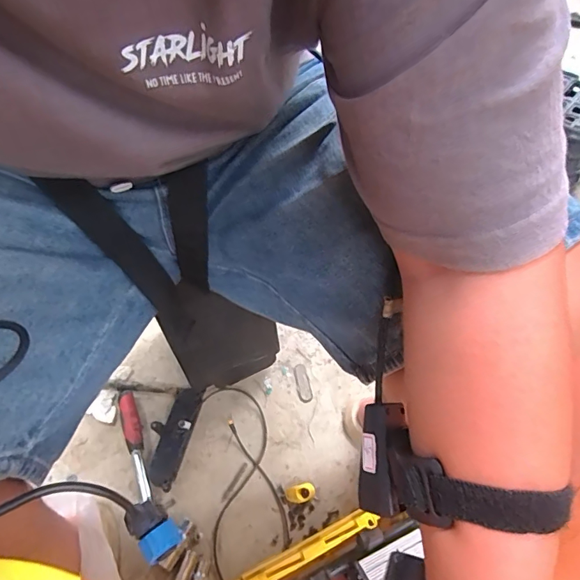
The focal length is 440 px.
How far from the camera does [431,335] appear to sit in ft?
0.764

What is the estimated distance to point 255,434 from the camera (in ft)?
2.395

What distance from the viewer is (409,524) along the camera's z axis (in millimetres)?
603

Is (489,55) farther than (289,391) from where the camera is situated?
No

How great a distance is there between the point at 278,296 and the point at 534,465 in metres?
0.277

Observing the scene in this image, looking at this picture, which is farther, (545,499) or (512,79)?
(545,499)

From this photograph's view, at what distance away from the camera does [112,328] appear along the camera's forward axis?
397mm

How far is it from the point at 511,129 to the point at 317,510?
2.076 feet

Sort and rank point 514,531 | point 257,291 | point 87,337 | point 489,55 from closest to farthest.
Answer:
point 489,55 → point 514,531 → point 87,337 → point 257,291

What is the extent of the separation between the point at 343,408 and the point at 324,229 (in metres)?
0.479

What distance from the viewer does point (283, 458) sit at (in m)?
0.708

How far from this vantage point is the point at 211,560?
62.4cm

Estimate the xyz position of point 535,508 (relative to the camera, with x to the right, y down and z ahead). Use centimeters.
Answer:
(11.7, 10.4, 20.7)

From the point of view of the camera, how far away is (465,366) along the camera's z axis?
21.6cm

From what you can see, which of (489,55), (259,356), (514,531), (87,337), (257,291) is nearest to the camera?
(489,55)

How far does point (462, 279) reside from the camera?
0.220 meters

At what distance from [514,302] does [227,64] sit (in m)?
0.184

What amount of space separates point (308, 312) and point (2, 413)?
0.254m

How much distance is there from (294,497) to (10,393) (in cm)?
48.4

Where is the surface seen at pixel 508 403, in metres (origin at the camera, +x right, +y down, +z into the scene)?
(0.103, 0.054, 0.207)

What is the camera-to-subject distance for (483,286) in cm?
21.3

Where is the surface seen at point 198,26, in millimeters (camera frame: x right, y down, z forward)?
(-45, -130, 215)
